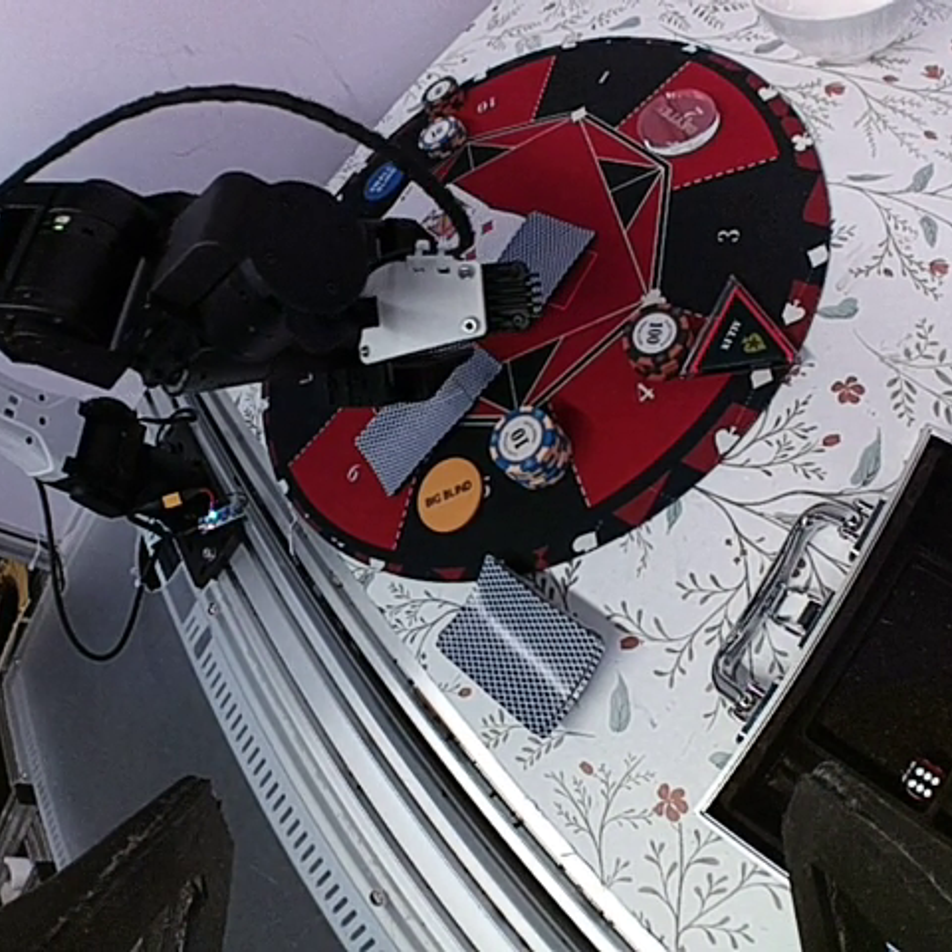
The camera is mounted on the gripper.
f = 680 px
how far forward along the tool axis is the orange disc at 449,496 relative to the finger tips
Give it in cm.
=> That'd be 31.6 cm.
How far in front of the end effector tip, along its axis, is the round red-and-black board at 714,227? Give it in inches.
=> Close to 13.9 in.
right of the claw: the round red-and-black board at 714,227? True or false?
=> True
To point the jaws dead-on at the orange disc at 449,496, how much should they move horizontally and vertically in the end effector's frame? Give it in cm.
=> Shift 3.2 cm left and 10.7 cm down.
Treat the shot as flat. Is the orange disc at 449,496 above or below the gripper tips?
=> The orange disc at 449,496 appears above the gripper tips in the shot.
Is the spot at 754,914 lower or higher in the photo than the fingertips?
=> The spot at 754,914 is lower in the photo.
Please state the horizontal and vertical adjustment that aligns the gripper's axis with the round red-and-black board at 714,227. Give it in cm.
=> Go 13.4 cm right and 6.0 cm up.
